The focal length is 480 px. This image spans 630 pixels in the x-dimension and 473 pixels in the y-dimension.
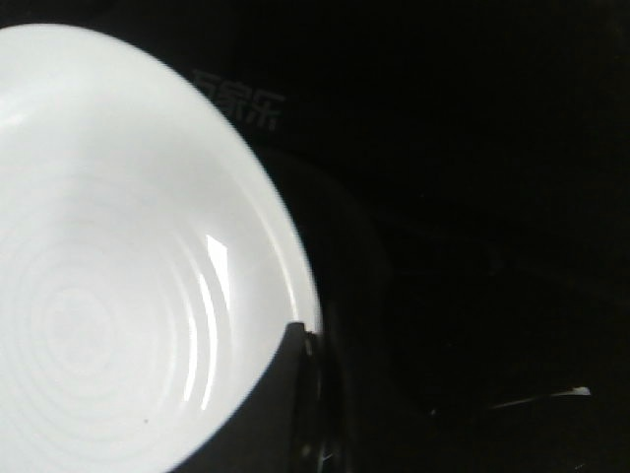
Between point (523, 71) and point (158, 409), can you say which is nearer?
point (158, 409)

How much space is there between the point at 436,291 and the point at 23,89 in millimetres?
140

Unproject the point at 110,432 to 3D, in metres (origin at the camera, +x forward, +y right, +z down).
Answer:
(0.141, -0.061, 0.060)

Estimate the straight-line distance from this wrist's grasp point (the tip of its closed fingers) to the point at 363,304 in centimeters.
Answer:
5.4

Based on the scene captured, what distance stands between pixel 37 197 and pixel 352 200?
10.0 cm

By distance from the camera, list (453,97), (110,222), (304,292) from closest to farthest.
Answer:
(304,292) < (110,222) < (453,97)

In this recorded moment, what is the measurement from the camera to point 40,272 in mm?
145

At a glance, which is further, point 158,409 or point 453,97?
point 453,97

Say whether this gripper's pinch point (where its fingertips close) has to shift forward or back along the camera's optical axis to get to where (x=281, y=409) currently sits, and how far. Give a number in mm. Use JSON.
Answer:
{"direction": "back", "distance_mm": 40}

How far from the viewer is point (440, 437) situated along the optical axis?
2.71 inches

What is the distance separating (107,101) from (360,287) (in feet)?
0.32

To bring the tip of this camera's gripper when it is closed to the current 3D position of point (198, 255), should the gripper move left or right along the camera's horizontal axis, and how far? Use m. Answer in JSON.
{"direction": "left", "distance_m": 0.035}

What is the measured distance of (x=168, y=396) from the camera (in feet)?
0.46

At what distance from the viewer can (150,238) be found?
14.0 cm

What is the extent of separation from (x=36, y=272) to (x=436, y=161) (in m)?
0.13

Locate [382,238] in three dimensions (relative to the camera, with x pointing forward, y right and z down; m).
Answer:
(0.169, 0.022, 0.004)

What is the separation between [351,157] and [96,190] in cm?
8.5

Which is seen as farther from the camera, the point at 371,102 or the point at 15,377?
the point at 371,102

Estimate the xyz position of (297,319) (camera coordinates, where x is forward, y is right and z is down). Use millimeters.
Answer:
(122, -5, 24)

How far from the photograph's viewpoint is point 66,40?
0.426ft

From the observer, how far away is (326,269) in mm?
173

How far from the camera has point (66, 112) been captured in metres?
0.14

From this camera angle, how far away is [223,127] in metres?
0.13

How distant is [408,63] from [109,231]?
114 mm

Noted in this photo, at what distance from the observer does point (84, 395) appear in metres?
0.14

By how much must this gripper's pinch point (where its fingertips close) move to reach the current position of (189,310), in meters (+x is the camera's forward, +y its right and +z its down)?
(0.020, -0.038, -0.008)

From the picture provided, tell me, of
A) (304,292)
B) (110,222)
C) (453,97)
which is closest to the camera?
(304,292)
